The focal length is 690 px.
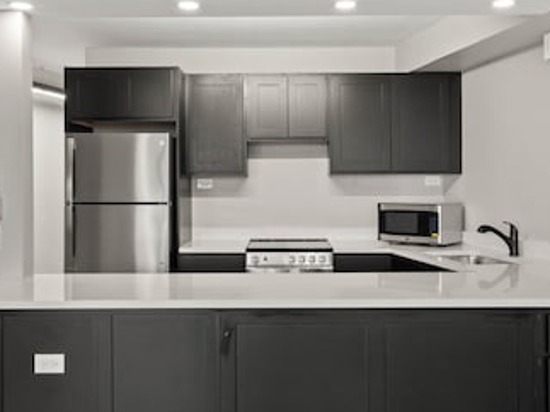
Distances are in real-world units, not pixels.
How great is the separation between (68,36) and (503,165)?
127 inches

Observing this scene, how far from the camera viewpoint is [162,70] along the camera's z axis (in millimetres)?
5028

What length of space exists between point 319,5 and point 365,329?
1.62 metres

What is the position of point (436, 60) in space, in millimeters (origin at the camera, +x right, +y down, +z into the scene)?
(1099, -987, 4683)

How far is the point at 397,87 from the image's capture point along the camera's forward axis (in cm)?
518

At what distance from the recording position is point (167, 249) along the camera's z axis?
15.6 ft

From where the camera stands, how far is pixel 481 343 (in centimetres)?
265

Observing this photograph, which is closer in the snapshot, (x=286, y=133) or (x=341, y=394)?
(x=341, y=394)

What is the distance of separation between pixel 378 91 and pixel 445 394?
2.98 meters

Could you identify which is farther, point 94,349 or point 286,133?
point 286,133

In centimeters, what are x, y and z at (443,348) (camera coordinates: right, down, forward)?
(65, 55, 266)

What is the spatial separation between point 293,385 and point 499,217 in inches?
99.6

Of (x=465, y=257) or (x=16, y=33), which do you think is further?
(x=465, y=257)

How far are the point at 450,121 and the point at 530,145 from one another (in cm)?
104

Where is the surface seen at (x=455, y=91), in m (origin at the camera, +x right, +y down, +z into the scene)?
(1.36, -0.86, 5.18)

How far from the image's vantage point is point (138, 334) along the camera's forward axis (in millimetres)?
2791

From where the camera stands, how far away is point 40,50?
5.55 m

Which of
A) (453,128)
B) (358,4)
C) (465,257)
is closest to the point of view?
(358,4)

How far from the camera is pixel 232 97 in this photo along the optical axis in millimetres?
5203

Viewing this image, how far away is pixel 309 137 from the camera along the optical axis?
5238 millimetres

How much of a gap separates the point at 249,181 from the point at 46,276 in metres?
2.38

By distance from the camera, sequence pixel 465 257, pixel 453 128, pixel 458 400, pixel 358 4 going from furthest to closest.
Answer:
pixel 453 128 > pixel 465 257 > pixel 358 4 > pixel 458 400

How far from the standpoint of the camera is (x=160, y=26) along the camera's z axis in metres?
4.79
